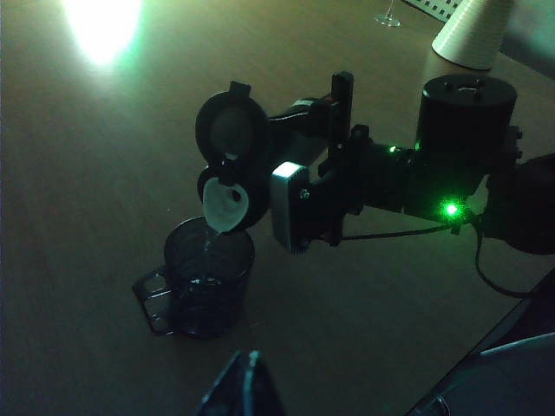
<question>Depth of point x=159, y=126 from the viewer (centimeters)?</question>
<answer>60.8cm</answer>
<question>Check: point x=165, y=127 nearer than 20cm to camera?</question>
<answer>no</answer>
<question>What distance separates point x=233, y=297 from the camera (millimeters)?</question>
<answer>348mm</answer>
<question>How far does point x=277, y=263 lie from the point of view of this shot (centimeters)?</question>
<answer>46.7cm</answer>
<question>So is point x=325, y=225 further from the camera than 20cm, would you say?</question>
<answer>yes</answer>
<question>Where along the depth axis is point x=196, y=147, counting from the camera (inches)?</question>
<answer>23.2in</answer>
